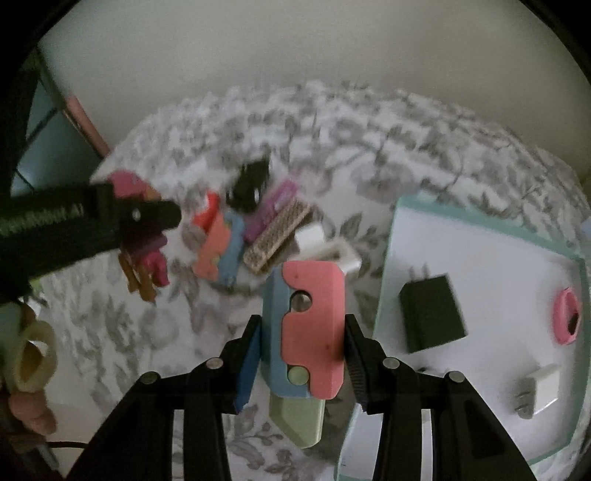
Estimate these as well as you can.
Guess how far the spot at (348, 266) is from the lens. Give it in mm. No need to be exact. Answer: 161 millimeters.
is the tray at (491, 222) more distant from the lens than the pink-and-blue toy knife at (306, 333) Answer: Yes.
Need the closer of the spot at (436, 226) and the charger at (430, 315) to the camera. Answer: The charger at (430, 315).
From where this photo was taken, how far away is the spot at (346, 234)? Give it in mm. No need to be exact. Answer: 205 millimeters.
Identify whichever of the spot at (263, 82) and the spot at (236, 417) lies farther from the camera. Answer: The spot at (263, 82).
